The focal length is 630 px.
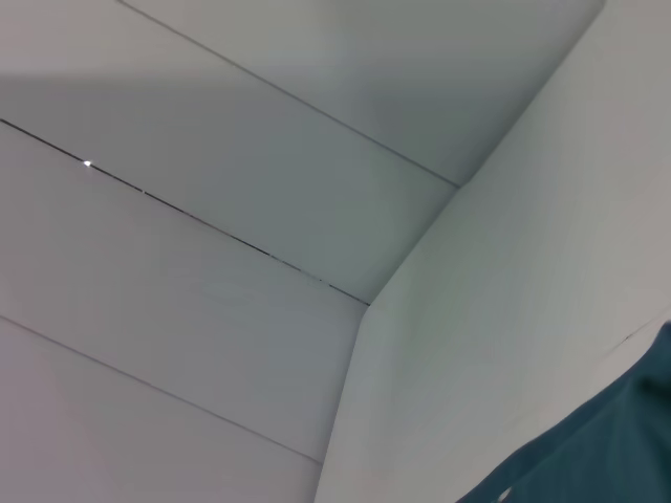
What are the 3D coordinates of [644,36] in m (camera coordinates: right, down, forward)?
(0.329, -0.237, 0.697)

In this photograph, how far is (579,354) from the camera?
0.51 meters

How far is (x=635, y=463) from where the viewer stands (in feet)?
1.27

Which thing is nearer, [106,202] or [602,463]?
[602,463]

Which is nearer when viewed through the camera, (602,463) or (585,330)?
(602,463)

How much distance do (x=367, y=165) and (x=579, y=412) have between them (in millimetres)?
715

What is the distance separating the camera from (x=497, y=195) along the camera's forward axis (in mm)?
904

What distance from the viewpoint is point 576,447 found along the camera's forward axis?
45.8 cm

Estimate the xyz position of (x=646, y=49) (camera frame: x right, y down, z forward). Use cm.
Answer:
(32.0, -21.5, 67.4)

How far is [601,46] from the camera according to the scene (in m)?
0.81

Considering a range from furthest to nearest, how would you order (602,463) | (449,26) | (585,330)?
(449,26), (585,330), (602,463)

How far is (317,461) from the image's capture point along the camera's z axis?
1093 millimetres

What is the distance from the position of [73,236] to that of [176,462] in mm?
457

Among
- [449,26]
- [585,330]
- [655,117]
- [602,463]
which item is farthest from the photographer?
[449,26]

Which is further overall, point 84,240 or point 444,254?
point 84,240

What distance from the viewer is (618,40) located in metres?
0.77

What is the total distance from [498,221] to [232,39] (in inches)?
20.44

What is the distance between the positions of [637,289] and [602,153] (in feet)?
0.72

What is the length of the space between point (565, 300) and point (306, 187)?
68.2cm

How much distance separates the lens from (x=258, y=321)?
1.21 meters

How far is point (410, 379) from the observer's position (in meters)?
0.87

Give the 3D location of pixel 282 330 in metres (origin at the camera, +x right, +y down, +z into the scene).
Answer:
(-0.115, 0.148, 1.224)

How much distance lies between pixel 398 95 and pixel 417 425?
52.8 cm
